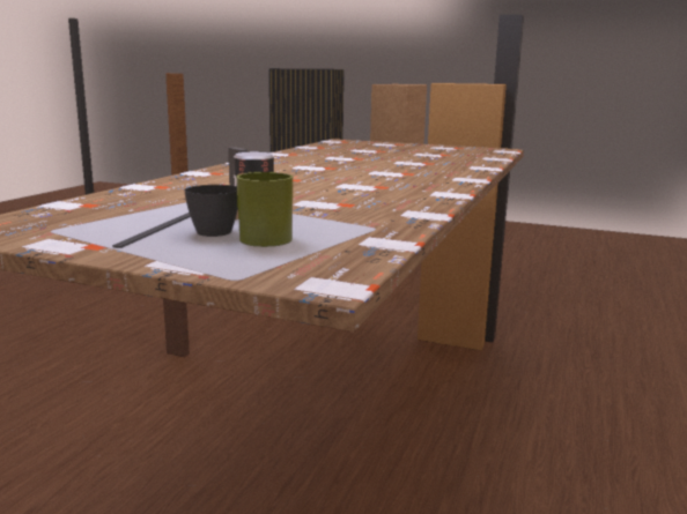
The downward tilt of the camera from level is 17°.
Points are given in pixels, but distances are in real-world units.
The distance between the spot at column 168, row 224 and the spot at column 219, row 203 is 13.6cm.
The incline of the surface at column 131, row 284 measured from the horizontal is 90°.
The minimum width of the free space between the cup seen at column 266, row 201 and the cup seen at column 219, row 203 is 1.2cm.
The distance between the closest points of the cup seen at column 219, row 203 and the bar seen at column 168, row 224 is 5.6cm.
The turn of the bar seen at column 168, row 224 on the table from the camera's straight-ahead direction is 14°.
